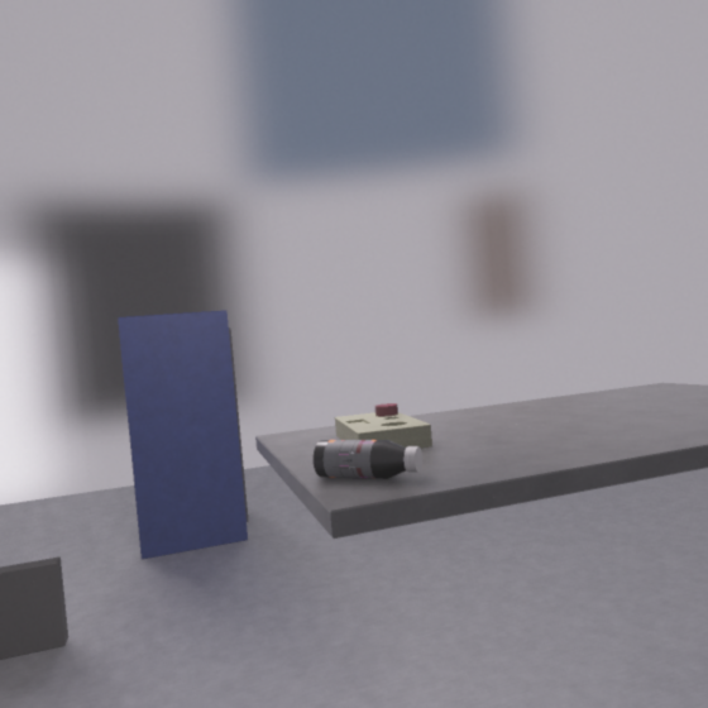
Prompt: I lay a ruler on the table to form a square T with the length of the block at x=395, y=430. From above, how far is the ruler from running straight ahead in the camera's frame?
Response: 79°.

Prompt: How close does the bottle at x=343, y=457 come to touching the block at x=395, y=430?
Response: 0.102 m.

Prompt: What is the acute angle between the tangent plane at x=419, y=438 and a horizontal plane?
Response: 90°.

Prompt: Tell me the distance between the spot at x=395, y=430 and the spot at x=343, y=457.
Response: 0.182 m.

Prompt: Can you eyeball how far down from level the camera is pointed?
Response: 1°.

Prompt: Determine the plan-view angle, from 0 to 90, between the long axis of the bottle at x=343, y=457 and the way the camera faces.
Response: 65°.

